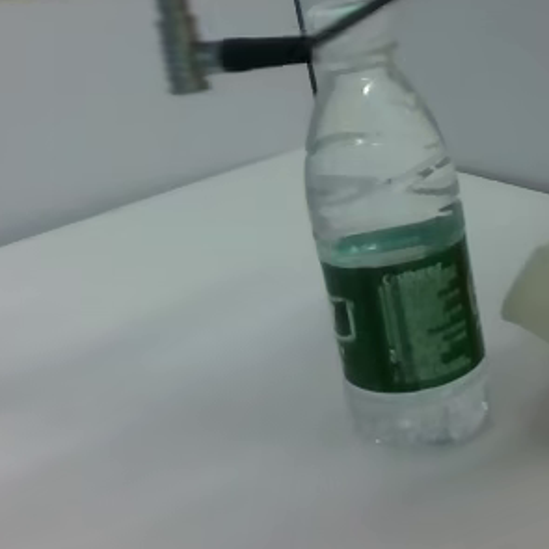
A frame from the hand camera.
What would a ruler say the bottle is, lengthwise? Measure in centimeters. Roughly is fine. -> 16 cm
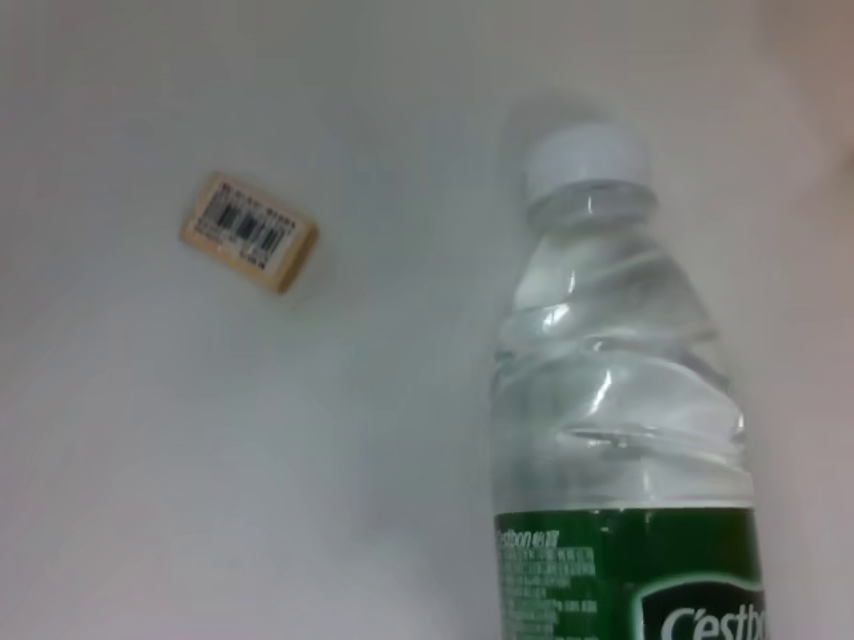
What would a ruler say the eraser is, lengthwise? Measure in centimeters. Roughly is fine. -> 3 cm
